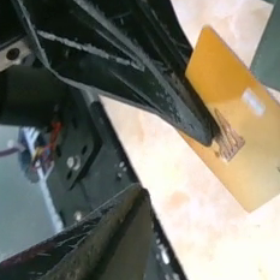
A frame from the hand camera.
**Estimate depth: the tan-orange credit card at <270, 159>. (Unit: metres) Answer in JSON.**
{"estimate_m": 0.166}

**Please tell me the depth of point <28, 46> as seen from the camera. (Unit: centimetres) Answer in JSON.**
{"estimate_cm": 22.9}

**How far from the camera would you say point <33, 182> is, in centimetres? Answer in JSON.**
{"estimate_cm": 61.4}

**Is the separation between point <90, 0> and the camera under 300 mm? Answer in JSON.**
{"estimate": true}

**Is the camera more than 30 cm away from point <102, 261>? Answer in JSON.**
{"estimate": false}

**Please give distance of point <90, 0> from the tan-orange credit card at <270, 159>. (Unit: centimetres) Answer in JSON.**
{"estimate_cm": 7.9}

